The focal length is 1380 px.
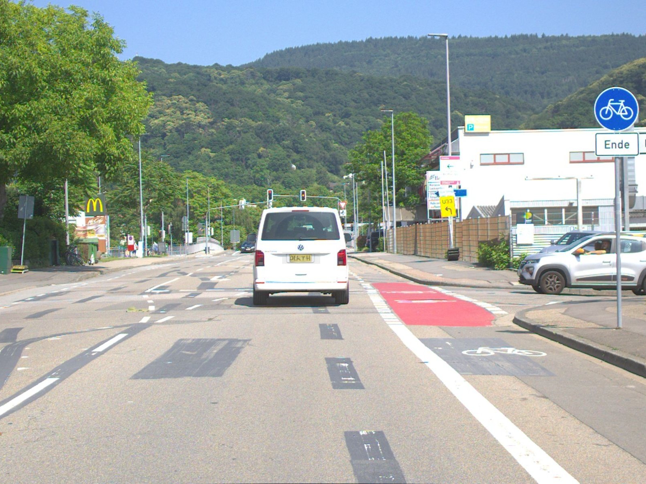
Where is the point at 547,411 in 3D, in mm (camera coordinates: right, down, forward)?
(1916, 1436, 11822)

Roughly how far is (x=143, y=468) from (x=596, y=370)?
25.8ft

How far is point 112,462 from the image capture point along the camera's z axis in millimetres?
9267

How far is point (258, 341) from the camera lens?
63.5 feet

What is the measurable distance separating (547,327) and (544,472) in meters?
12.2

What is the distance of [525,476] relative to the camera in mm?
8655

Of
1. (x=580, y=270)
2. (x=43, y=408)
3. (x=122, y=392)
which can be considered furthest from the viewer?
(x=580, y=270)

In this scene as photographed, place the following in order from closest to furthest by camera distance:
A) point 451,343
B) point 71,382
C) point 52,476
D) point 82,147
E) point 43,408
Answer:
point 52,476
point 43,408
point 71,382
point 451,343
point 82,147

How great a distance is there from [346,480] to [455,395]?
177 inches

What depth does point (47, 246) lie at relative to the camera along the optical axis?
195ft

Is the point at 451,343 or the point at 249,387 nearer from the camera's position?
the point at 249,387

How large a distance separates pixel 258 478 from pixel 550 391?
5377 mm

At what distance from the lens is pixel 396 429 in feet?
35.2

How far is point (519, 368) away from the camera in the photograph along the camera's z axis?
15618 mm

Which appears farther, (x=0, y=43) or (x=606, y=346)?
(x=0, y=43)

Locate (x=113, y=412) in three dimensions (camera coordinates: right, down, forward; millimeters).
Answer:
(-1776, 1438, 11710)

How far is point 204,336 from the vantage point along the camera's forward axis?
66.3 ft

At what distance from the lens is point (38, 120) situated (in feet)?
176

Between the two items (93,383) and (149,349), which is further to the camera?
(149,349)

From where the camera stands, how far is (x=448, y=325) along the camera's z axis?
22425 mm

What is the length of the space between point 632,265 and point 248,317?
37.8ft

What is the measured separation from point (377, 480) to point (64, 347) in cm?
1101

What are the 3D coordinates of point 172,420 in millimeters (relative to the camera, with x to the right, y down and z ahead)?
(-1215, 1433, 11126)
